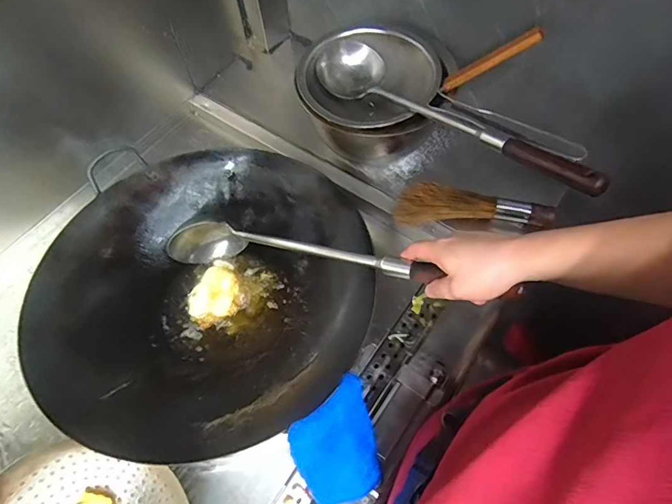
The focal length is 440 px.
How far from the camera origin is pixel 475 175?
0.967 m

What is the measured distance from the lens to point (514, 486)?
0.279 m

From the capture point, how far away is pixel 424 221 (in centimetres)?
82.5

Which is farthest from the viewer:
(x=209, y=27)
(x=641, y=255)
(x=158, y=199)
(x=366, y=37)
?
(x=209, y=27)

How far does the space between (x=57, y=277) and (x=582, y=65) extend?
927mm

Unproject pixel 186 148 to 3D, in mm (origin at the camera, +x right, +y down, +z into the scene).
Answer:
(-341, -236, 1008)

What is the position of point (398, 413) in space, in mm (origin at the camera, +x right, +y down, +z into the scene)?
(88, 227, 632)

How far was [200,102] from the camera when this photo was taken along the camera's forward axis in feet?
3.365

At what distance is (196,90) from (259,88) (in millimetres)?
146

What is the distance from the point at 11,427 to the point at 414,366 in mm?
662

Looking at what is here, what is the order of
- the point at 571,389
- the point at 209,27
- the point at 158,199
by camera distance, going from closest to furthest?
the point at 571,389 → the point at 158,199 → the point at 209,27

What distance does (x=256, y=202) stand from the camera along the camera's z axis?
2.638ft

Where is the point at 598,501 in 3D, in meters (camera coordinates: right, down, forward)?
(0.131, 0.125, 0.225)

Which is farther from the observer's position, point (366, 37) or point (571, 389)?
point (366, 37)

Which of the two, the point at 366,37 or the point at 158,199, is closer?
the point at 158,199

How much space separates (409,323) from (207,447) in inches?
15.80

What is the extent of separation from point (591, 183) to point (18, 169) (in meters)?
1.286

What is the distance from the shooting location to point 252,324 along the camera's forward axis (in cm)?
73.7

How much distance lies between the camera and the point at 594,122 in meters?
0.836

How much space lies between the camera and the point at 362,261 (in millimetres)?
592

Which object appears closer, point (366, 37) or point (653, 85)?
point (653, 85)

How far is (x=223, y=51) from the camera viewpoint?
1.062 metres

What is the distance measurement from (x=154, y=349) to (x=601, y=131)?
890mm
